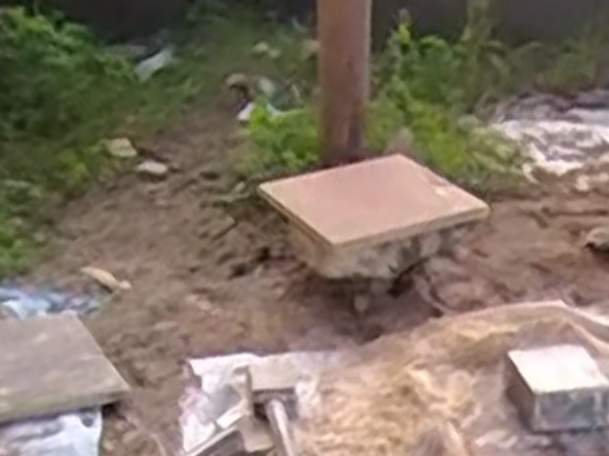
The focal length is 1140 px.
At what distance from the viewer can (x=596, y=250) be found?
173.8 cm

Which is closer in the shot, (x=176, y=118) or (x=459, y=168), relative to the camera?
(x=459, y=168)

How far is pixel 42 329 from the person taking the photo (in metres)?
1.480

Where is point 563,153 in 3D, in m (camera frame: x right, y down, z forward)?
(0.501, -0.144, 2.232)

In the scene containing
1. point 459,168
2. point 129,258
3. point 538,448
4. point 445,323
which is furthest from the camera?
point 459,168

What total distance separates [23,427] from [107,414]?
10.0cm

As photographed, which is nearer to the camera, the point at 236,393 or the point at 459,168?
the point at 236,393

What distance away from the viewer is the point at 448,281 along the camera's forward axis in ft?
5.375

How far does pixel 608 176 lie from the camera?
6.936 feet

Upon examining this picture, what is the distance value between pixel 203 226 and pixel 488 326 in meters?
0.620

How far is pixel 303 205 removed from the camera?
1.628 meters

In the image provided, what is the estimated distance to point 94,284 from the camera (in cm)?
168.1

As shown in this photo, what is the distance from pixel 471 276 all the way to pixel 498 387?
1.147 ft

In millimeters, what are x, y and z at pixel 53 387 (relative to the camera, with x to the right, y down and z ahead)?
(-298, 190, 1357)

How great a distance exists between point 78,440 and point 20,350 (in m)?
0.202

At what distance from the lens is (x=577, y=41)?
107.32 inches

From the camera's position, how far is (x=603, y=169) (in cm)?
213.9

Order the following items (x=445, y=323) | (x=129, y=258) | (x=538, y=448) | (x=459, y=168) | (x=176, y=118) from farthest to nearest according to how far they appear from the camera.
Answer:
1. (x=176, y=118)
2. (x=459, y=168)
3. (x=129, y=258)
4. (x=445, y=323)
5. (x=538, y=448)

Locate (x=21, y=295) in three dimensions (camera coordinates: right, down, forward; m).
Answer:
(-0.398, 0.095, 1.602)

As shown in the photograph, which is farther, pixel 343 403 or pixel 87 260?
pixel 87 260

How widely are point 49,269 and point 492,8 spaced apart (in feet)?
4.463

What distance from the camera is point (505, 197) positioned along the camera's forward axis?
1937mm

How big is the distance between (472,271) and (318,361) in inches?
14.23
